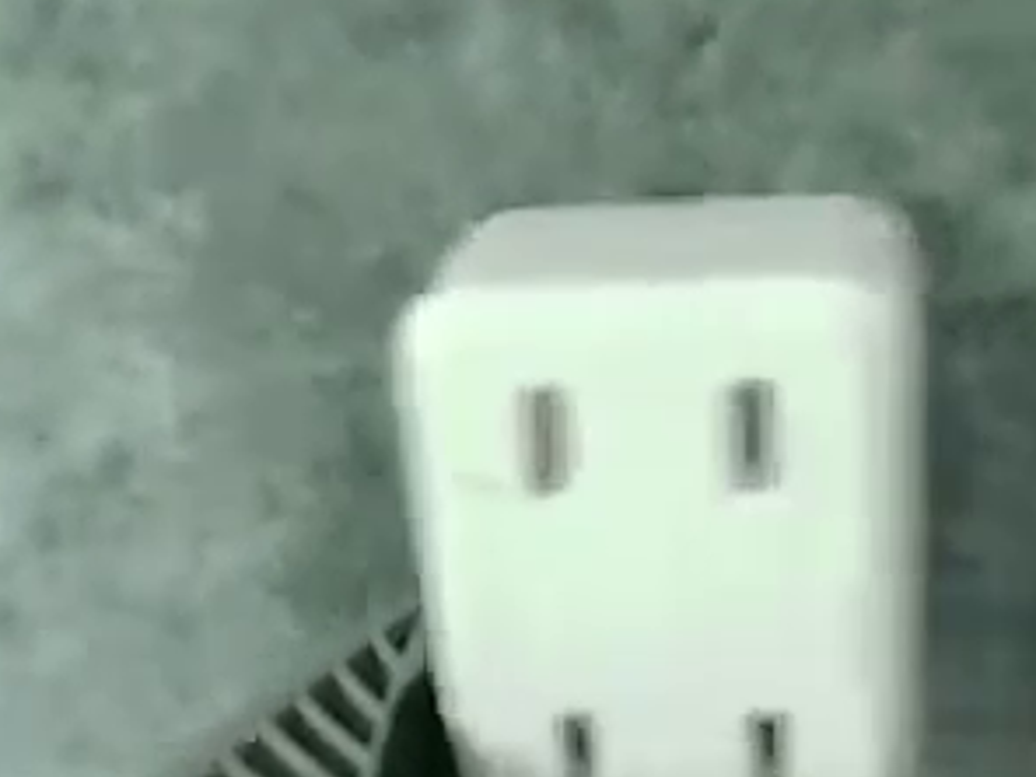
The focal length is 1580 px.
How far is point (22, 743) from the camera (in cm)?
12.1
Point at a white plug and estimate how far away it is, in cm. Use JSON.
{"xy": [659, 400], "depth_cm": 9.4}
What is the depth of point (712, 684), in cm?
9.9
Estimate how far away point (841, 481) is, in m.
0.095
